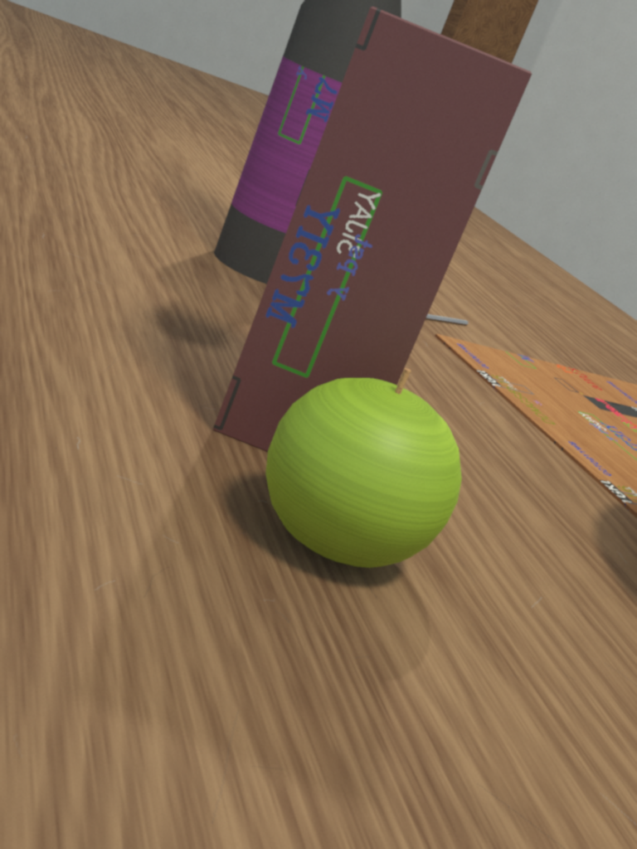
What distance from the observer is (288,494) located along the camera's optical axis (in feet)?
1.341

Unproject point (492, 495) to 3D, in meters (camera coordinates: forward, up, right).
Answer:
(0.567, -0.037, 0.091)

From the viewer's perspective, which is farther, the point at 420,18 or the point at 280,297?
the point at 420,18

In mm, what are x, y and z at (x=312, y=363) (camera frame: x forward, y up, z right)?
(491, 28, -3)

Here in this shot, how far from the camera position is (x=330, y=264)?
0.475 meters

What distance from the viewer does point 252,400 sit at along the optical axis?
499 millimetres

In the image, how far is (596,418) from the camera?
780 mm

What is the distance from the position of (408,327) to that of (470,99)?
100 millimetres

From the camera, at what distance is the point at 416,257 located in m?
0.470

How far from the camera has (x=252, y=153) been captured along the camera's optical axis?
773mm

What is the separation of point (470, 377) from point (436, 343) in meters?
0.061

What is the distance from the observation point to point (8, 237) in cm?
65.8

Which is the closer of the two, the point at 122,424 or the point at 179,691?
the point at 179,691

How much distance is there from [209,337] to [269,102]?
0.222 meters

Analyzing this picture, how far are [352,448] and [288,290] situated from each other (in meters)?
0.112

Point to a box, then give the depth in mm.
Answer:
(373, 219), 466 mm

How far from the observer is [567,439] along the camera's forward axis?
2.312ft

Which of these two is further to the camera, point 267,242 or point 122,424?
point 267,242
